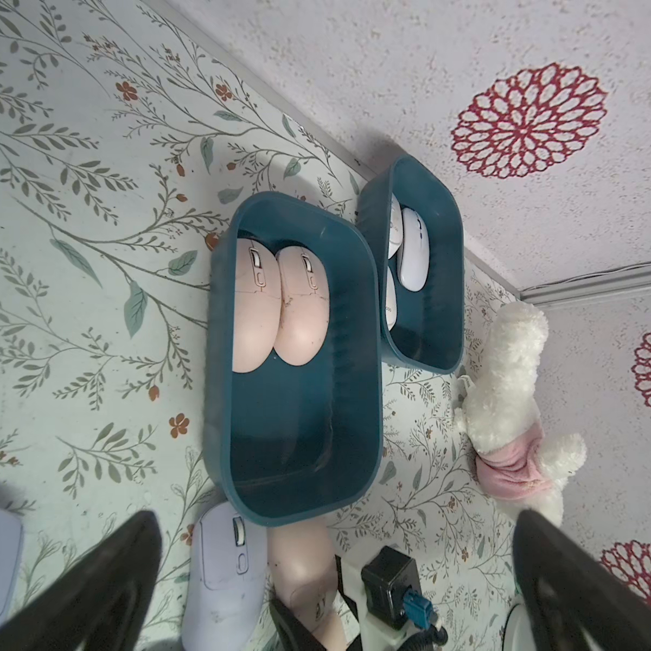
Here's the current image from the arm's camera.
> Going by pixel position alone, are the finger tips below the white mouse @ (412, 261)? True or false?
True.
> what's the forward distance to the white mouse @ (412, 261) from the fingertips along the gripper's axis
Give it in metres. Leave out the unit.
0.424
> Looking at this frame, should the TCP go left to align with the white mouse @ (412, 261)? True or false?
False.
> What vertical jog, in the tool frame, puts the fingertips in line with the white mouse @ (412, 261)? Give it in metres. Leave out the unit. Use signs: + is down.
0.068
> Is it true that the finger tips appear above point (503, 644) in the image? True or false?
True.
